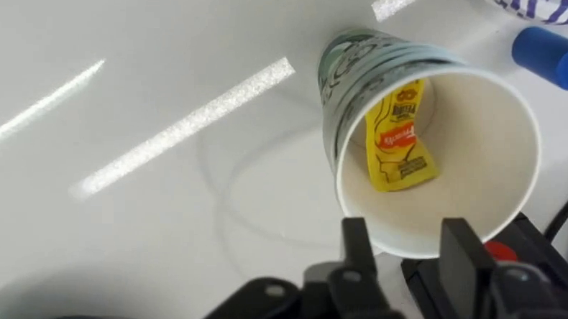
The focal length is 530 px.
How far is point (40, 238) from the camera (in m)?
0.405
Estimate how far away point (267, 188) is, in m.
0.412
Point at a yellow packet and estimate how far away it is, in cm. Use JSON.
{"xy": [400, 160], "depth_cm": 31.3}
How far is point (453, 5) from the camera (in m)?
0.363
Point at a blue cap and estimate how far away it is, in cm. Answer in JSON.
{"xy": [550, 54], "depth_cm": 34.3}
